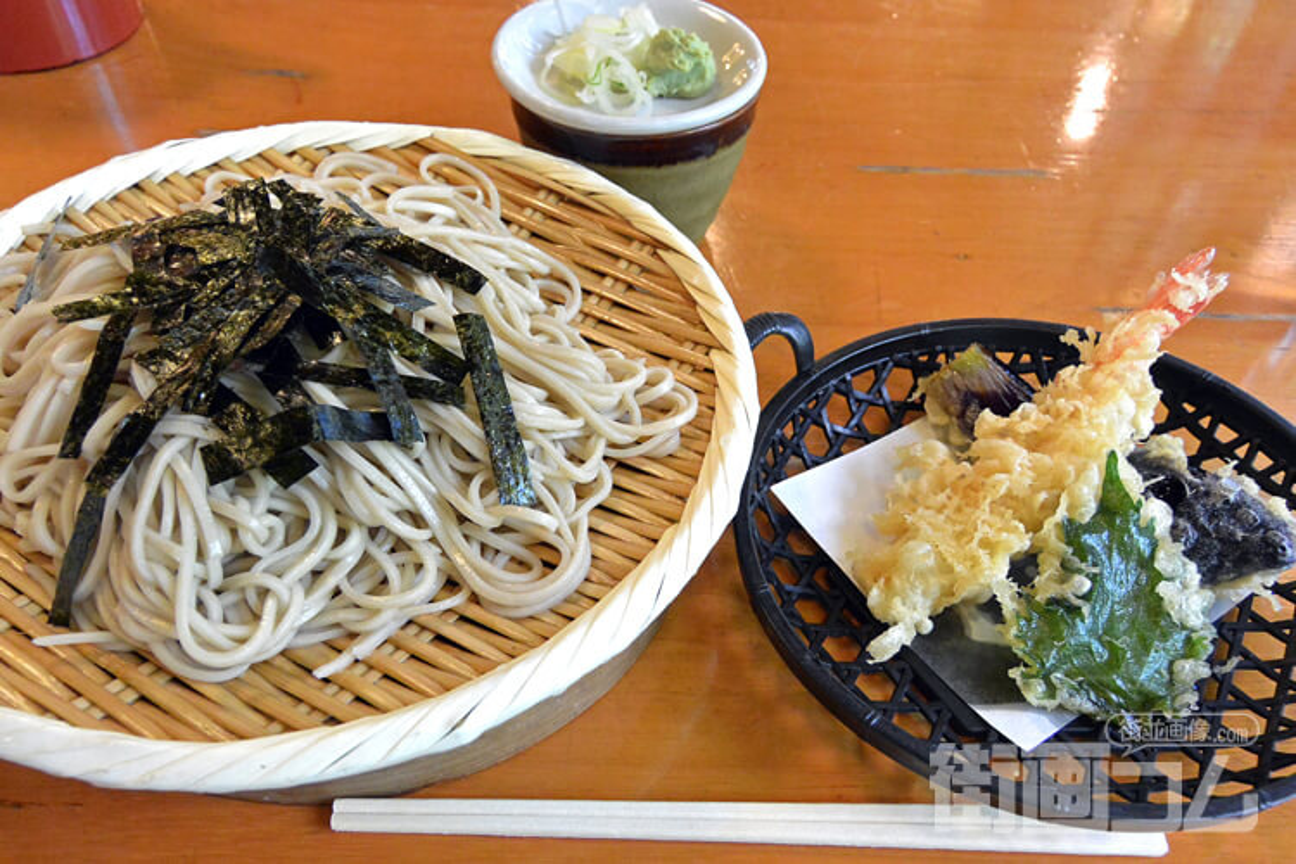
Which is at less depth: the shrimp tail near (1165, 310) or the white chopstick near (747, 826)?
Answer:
white chopstick
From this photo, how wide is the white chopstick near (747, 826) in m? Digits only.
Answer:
0.009
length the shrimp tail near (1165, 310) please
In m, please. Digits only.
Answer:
0.044
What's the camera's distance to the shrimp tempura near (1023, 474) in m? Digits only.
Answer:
0.275
